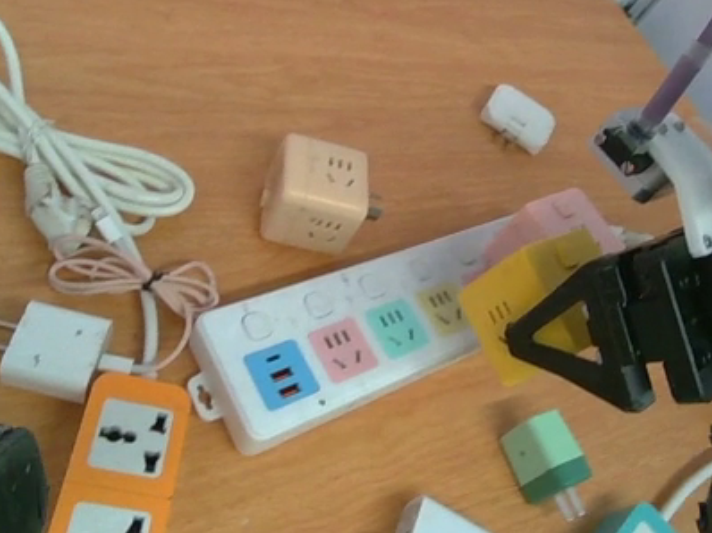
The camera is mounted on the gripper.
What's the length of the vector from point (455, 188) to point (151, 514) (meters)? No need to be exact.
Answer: That's roughly 0.35 meters.
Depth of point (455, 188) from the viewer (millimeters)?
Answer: I'd estimate 569 millimeters.
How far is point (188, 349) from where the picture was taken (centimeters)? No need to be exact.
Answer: Roughly 41 centimeters from the viewpoint.
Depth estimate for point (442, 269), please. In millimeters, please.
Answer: About 475 millimeters.
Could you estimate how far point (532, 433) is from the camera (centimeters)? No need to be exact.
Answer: About 43 centimeters from the camera.
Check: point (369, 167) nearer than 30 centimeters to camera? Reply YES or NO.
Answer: NO.
